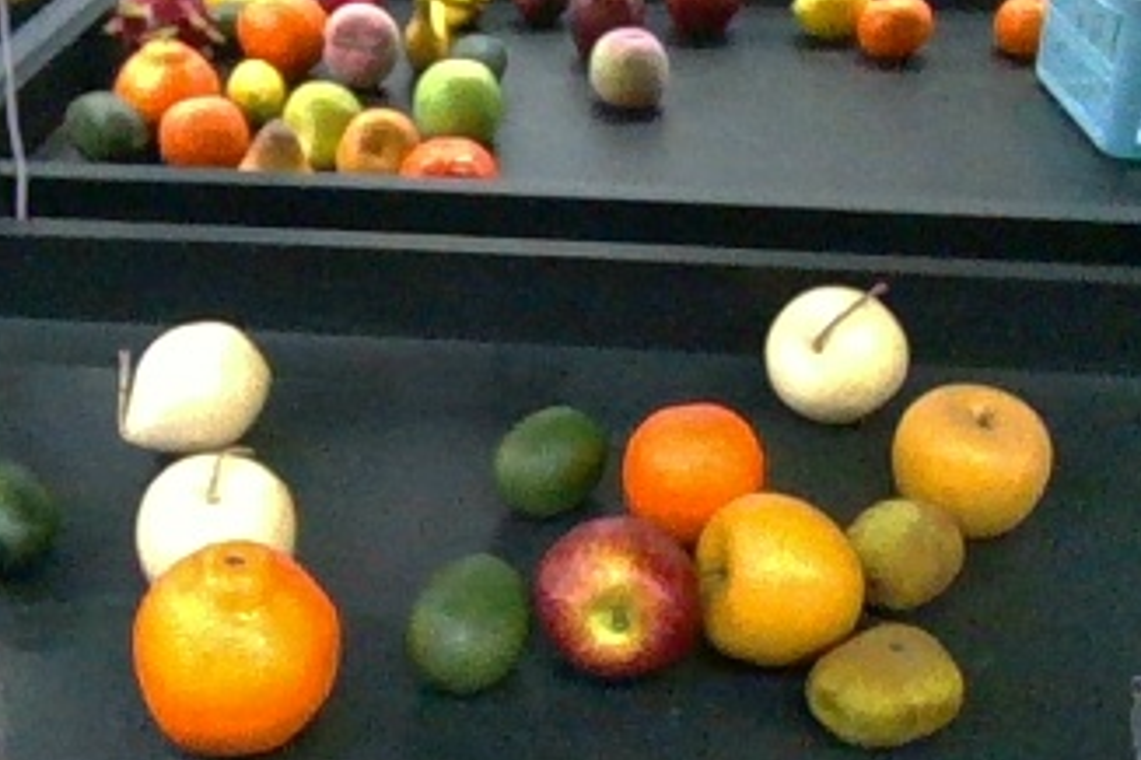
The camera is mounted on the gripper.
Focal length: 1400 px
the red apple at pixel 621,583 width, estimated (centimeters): 8.0
